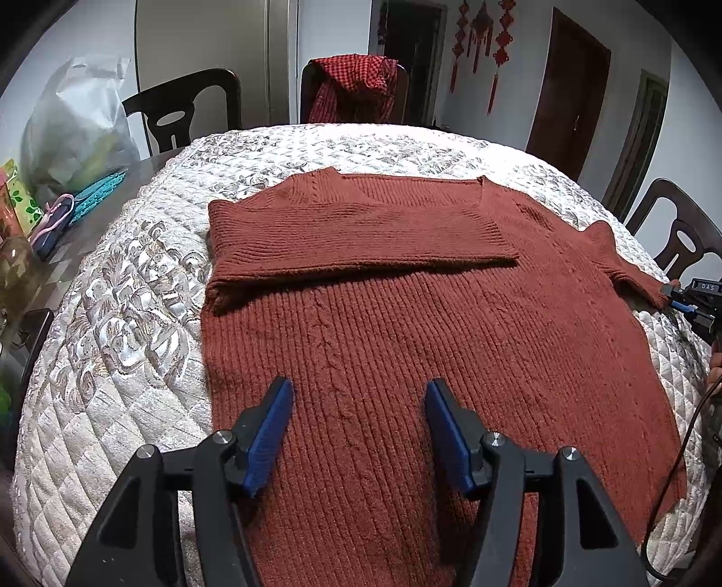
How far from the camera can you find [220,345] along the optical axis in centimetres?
12.9

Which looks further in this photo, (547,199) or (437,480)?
(547,199)

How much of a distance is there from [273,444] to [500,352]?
0.12 m

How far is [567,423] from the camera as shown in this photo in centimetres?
10.7

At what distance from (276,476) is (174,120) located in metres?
0.83

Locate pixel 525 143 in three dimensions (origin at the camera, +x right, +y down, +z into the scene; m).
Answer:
(1.452, -1.430, 1.737)

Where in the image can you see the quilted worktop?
[113,338]

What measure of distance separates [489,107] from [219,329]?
9.773ft

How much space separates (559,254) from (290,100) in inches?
41.16

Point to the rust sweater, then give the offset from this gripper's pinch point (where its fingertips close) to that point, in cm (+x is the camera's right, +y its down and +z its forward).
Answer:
(407, 338), offset (2.6, -2.0, 0.9)

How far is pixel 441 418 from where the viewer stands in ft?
0.30

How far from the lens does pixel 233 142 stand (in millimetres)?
403

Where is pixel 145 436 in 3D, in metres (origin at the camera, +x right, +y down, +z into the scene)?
(-0.108, 0.065, 0.101)

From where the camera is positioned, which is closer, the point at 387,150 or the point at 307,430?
the point at 307,430

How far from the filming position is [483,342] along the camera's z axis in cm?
14.1

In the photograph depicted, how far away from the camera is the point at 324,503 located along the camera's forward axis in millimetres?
87

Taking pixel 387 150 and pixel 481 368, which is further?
pixel 387 150

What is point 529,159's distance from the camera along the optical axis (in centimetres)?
48.6

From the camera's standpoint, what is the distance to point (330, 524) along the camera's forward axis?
0.08m
